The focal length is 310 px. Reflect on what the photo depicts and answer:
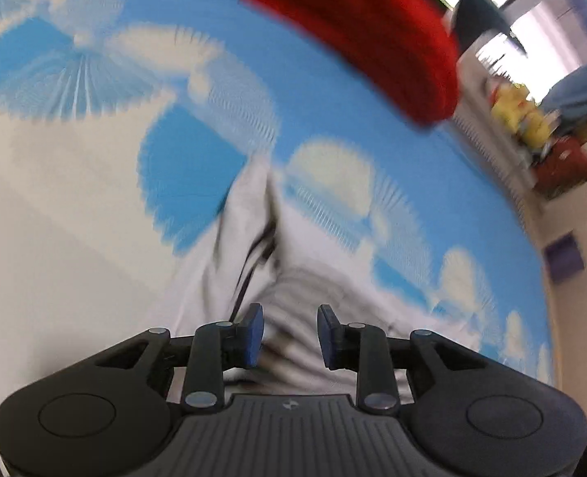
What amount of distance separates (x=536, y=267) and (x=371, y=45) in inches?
40.61

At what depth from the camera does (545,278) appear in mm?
889

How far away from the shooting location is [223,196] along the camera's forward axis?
27.8 centimetres

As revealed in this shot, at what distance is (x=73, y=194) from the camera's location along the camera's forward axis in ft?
0.64

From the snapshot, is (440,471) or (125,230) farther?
(125,230)

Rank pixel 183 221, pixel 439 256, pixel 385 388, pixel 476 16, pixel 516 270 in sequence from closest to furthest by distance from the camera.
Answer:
1. pixel 385 388
2. pixel 183 221
3. pixel 439 256
4. pixel 476 16
5. pixel 516 270

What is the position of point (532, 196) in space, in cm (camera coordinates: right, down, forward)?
(116.4, -20.2, 114.0)

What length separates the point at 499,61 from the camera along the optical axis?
138.8 centimetres

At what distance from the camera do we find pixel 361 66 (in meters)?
0.59

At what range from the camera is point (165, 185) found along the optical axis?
0.25 meters

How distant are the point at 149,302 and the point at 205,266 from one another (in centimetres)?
5.5

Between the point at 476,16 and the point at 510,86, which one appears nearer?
the point at 476,16

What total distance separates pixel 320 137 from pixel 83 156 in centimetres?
30.6

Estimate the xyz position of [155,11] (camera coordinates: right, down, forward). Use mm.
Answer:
(-214, -352, 340)

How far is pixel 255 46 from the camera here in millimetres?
433

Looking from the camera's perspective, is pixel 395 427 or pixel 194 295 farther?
pixel 194 295

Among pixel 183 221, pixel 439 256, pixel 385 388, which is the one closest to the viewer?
pixel 385 388

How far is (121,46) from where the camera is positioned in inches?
10.89

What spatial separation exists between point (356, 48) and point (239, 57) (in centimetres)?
30.8

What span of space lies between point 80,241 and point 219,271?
114mm

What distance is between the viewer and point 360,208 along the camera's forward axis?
0.39m

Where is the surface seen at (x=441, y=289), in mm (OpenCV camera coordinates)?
(227, 78, 426)

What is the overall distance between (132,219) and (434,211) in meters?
0.49
